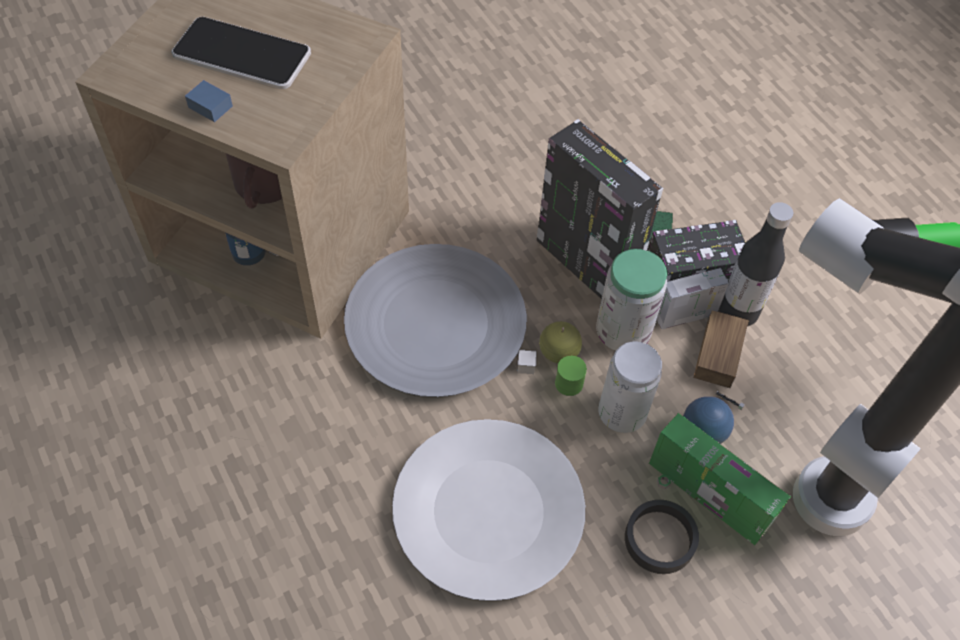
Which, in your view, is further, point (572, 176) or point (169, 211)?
point (169, 211)

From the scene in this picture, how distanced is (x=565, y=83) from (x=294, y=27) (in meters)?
0.61

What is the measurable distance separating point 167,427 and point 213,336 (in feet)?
0.50

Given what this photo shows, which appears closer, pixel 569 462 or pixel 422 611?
pixel 422 611

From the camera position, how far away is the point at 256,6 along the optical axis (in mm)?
1331

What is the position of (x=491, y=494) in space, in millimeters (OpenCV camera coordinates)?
(15, 229, 1359)

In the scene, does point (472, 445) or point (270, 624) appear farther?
point (472, 445)

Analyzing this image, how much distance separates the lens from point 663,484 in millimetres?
1369

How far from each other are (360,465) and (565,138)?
519mm

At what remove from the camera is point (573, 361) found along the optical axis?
142.7 centimetres

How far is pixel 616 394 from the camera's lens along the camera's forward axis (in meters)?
1.34

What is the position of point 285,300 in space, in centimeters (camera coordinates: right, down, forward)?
(-28.1, -2.8, 150.1)

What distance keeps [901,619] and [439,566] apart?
22.73 inches

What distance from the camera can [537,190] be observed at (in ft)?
5.41

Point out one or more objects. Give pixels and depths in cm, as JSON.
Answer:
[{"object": "cylinder", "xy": [570, 375], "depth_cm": 141.5}]

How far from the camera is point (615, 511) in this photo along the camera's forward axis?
53.35 inches

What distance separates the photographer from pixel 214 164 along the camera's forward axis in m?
1.41

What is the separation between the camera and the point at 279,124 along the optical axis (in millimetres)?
1220
